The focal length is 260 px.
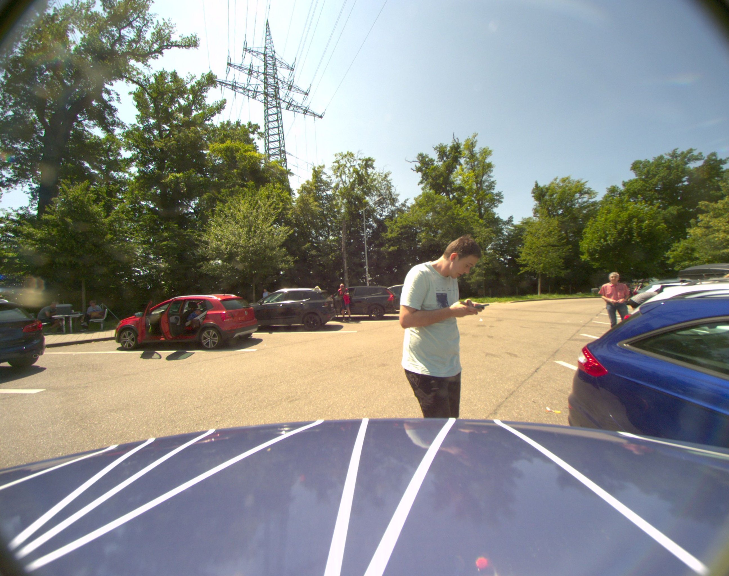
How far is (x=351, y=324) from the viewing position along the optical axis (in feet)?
38.1

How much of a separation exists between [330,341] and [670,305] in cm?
723

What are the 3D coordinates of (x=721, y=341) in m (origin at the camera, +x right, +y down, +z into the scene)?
(1.73, 0.24, 1.24)

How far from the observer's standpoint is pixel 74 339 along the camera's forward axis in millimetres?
9372

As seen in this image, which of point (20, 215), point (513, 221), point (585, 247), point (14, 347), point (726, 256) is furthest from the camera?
point (513, 221)

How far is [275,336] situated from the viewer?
9260 mm

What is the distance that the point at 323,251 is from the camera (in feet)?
79.2

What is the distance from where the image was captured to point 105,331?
10.6m

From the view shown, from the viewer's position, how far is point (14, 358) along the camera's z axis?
5.11 meters

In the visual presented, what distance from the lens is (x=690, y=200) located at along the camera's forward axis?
44.0 metres

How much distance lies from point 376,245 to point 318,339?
20303 mm

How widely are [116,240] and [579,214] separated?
52.2m

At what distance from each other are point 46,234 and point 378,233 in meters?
23.2

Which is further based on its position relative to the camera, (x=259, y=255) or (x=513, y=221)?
(x=513, y=221)

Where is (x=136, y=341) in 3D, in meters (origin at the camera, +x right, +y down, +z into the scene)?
(-6.26, 1.37, 7.00)

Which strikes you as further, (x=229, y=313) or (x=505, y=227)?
(x=505, y=227)

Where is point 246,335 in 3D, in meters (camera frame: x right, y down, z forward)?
(-3.47, 1.31, 7.45)

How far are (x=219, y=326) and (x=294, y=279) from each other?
16.6 m

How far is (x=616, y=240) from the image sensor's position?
2412cm

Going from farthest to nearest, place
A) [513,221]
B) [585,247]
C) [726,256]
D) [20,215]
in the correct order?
[513,221] → [585,247] → [20,215] → [726,256]

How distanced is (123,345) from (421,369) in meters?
9.03

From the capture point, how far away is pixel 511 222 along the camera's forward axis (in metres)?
39.0

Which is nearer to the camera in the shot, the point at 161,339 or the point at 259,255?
the point at 161,339
